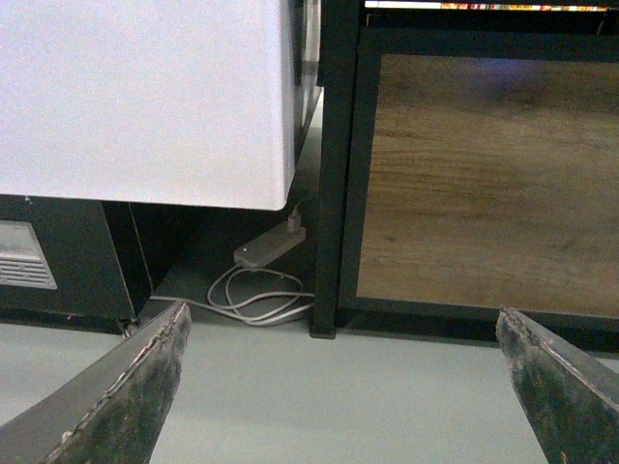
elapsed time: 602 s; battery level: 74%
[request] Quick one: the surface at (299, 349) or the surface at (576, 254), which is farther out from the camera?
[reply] The surface at (299, 349)
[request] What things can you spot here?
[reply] I can see a white panel, a wooden panel, a black frame, a power strip, a white cable, a slatted vent, a pale floor and two gripper fingers.
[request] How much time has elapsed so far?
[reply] The elapsed time is 602 seconds.
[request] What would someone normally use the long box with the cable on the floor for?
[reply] It looks like a power strip, which is used to plug several electrical devices into one outlet.
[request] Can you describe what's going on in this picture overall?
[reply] The view is low down, looking across a pale grey floor toward black-framed furniture or equipment with a wooden panel on the right and a large white panel on the upper left. A power strip and a loose white cable lie in the gap beneath. Two dark gripper fingers reach in from the lower corners, and they aren't holding anything.
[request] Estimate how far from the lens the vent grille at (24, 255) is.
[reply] 708 mm
